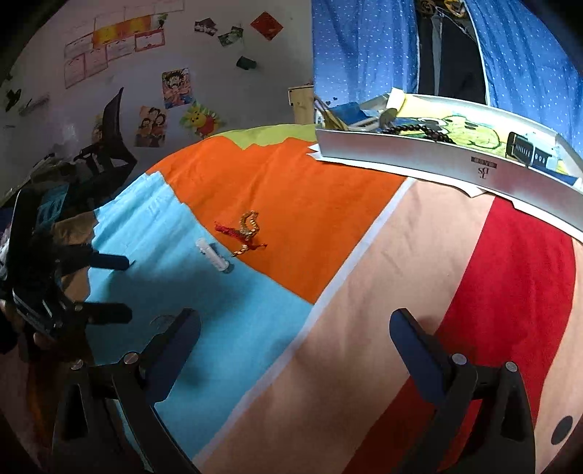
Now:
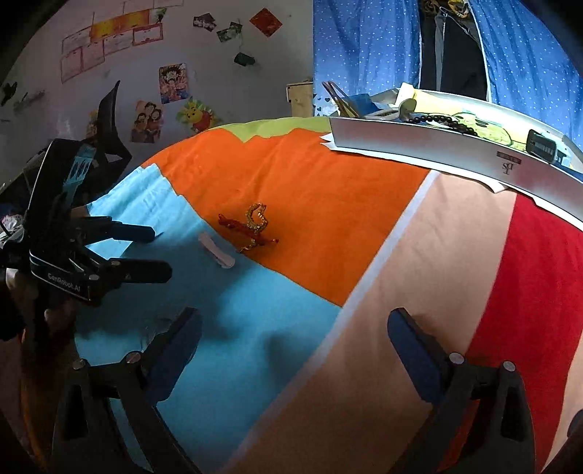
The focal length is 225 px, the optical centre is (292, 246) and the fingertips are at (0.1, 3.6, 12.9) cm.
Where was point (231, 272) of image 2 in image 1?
[225, 274]
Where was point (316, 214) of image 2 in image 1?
[300, 221]
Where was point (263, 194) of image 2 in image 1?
[257, 202]
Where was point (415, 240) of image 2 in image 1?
[386, 245]
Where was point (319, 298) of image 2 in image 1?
[296, 297]
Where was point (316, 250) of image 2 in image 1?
[297, 254]
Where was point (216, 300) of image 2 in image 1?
[212, 301]
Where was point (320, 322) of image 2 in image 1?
[295, 318]
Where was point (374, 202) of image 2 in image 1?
[351, 210]
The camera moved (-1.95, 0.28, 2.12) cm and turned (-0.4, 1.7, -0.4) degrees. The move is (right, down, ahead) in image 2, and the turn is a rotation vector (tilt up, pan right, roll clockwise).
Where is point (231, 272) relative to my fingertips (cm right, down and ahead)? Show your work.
In image 1: (225, 274)
Lens distortion: too large to triangulate
Depth by eye ≈ 19.4 cm
Right of the camera ≈ -5.5 cm
Down from the camera ≈ 2.4 cm
Offset = (right, down, depth) - fingertips = (-5.5, 2.4, 19.4) - (0.1, 3.6, 12.9) = (-5.6, -1.2, 6.5) cm
Between the fingers? no
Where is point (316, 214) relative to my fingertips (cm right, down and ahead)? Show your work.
In image 1: (300, 221)
Lens distortion: small
With the camera's turn undone = (300, 221) rotated by (0.4, -1.7, 0.4) degrees = (294, 219)
Parallax in x = 294 - 316 = -22 px
Pixels from centre = 294 - 292 = 2 px
Depth = (focal length · move right - pixels from centre · move ahead) / parallax = (225 · (-1.95) - 2 · 2.12) / (-22) = (-438.75 - 4.24) / (-22) = -442.99 / (-22) = 20.1 cm
Right of the camera = (x - centre x) · depth / focal length = (316 - 292) · 20.1 / 225 = 2.1 cm
Down from the camera = (y - centre y) · depth / focal length = (214 - 246) · 20.1 / 225 = -2.9 cm
Offset = (right, down, depth) - fingertips = (2.1, -2.9, 20.1) - (0.1, 3.6, 12.9) = (2.0, -6.5, 7.2) cm
Between the fingers? no
